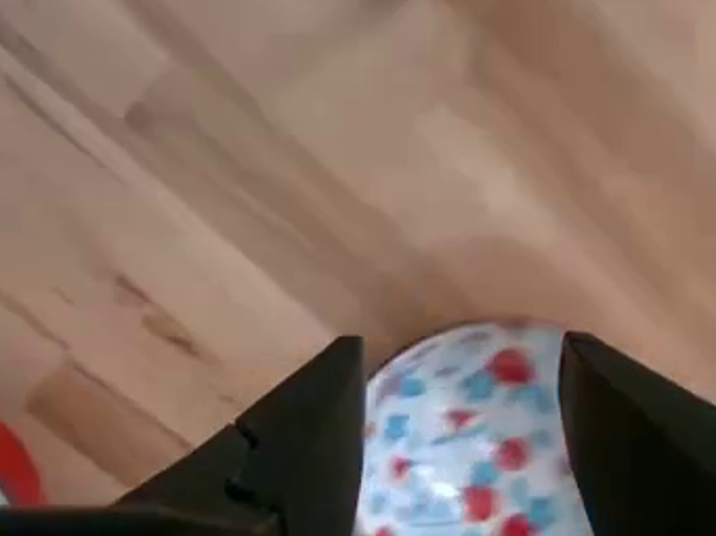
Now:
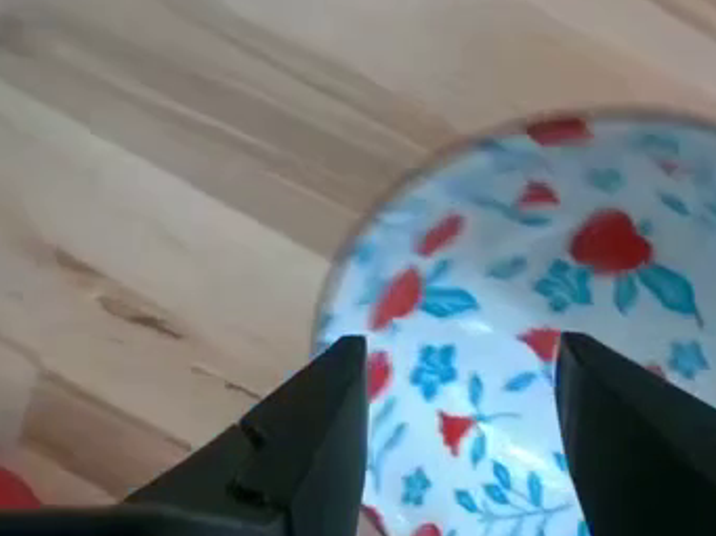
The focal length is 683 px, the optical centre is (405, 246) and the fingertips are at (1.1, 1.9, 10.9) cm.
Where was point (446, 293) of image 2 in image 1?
[412, 382]
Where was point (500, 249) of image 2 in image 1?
[449, 361]
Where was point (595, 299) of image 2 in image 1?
[493, 397]
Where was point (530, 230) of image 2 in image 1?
[468, 354]
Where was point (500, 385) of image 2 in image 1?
[431, 441]
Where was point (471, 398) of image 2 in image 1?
[412, 448]
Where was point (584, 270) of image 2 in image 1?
[493, 378]
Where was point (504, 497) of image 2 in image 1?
[426, 512]
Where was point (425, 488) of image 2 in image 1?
[381, 503]
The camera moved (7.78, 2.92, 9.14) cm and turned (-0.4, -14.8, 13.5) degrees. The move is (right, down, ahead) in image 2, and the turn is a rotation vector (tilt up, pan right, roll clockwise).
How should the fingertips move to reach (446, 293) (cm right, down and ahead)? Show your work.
In image 1: (412, 382)
Lens distortion: small
With the camera's turn undone = (412, 382) rotated by (0.4, 14.8, -13.5) degrees = (624, 356)
Shift in x = 624 - 446 = 178 px
Pixels from centre = 624 - 405 = 219 px
Depth = (focal length * move right - pixels from centre * move ahead) / shift = (683 * 7.78 - 219 * 9.14) / 178 = (5313.74 - 2001.66) / 178 = 3312.08 / 178 = 18.6 cm
Right of the camera = (x - centre x) * depth / focal length = (446 - 405) * 18.6 / 683 = 1.1 cm
Down from the camera = (y - centre y) * depth / focal length = (293 - 246) * 18.6 / 683 = 1.3 cm
From the fingertips = (right, down, depth) - fingertips = (1.1, 1.3, 18.6) - (1.1, 1.9, 10.9) = (0.0, -0.6, 7.7) cm
If I closed now, would that point be between the fingertips? no
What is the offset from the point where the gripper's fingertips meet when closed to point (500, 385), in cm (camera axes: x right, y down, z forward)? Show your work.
In image 1: (431, 441)
Lens distortion: small
With the camera's turn undone = (431, 441) rotated by (0.4, 14.8, -13.5) degrees = (659, 413)
Shift in x = 659 - 500 = 159 px
Pixels from centre = 659 - 405 = 254 px
Depth = (focal length * move right - pixels from centre * move ahead) / shift = (683 * 7.78 - 254 * 9.14) / 159 = (5313.74 - 2321.56) / 159 = 2992.18 / 159 = 18.8 cm
Right of the camera = (x - centre x) * depth / focal length = (500 - 405) * 18.8 / 683 = 2.6 cm
Down from the camera = (y - centre y) * depth / focal length = (385 - 246) * 18.8 / 683 = 3.8 cm
From the fingertips = (right, down, depth) - fingertips = (2.6, 3.8, 18.8) - (1.1, 1.9, 10.9) = (1.5, 1.9, 7.9) cm
If I closed now, would that point be between the fingertips? no
